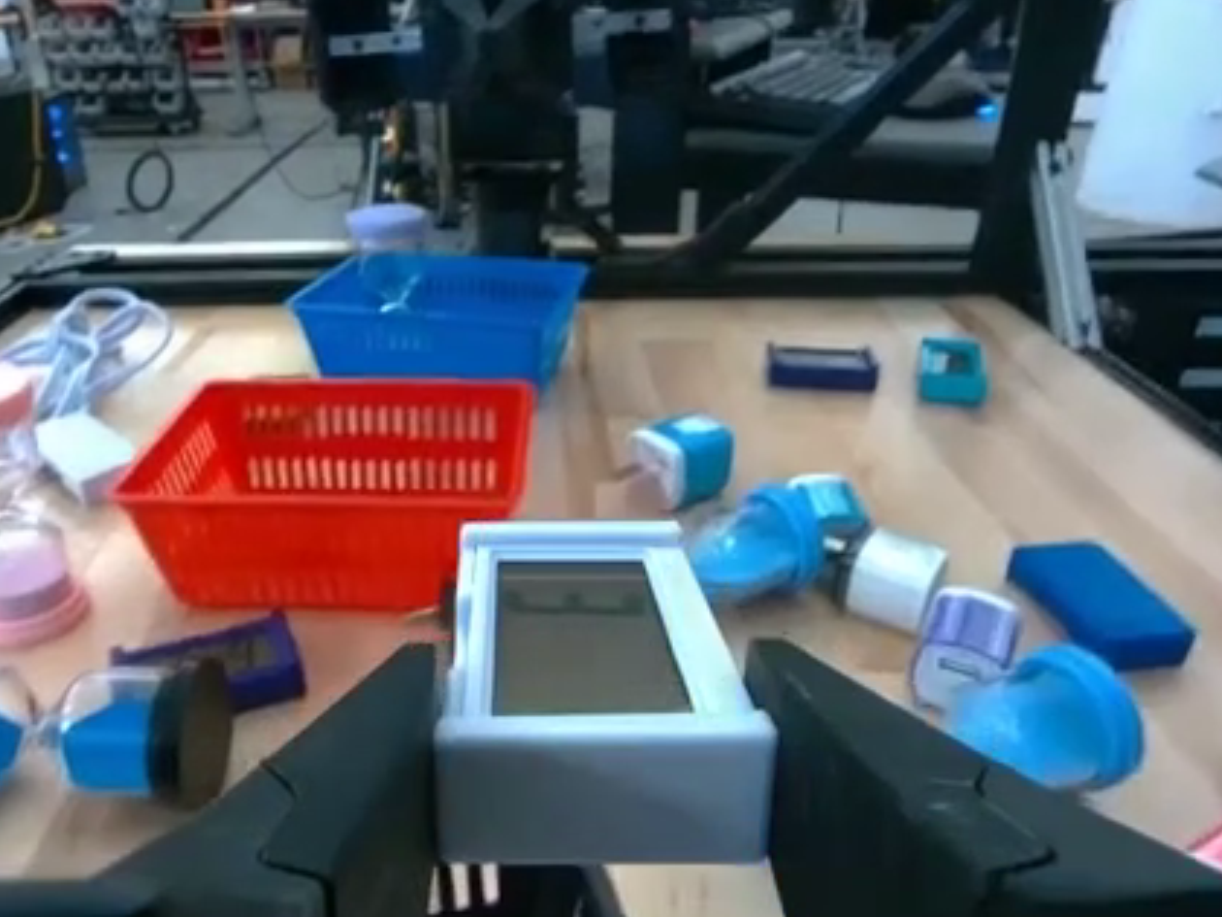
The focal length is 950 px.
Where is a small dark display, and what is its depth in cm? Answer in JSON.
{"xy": [583, 662], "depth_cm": 10.6}
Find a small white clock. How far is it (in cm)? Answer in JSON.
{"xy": [603, 740], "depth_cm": 9.0}
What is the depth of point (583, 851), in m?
0.092
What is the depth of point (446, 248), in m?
0.683
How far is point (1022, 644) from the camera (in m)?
0.344
